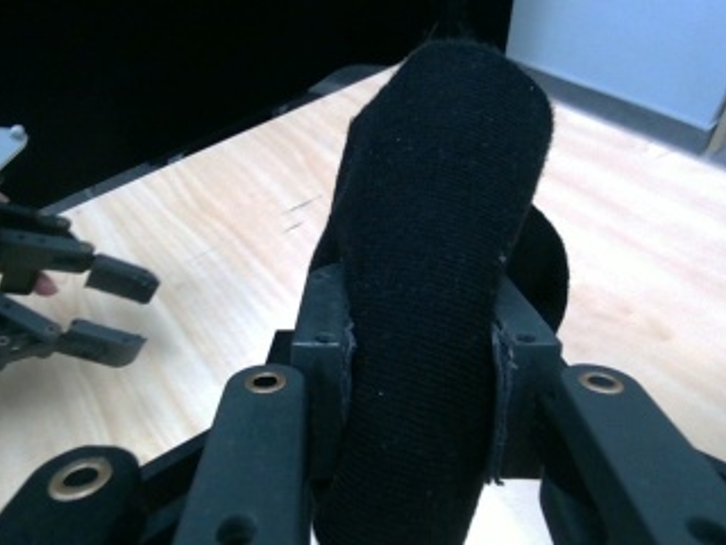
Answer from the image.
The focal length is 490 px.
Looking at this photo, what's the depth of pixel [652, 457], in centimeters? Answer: 5.6 cm
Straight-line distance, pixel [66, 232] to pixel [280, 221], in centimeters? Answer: 15.7 cm
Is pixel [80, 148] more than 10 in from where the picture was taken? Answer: Yep
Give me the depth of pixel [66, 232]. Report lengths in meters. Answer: 0.300 m
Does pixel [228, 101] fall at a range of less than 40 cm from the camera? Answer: Nope
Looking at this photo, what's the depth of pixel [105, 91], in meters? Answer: 0.688 m
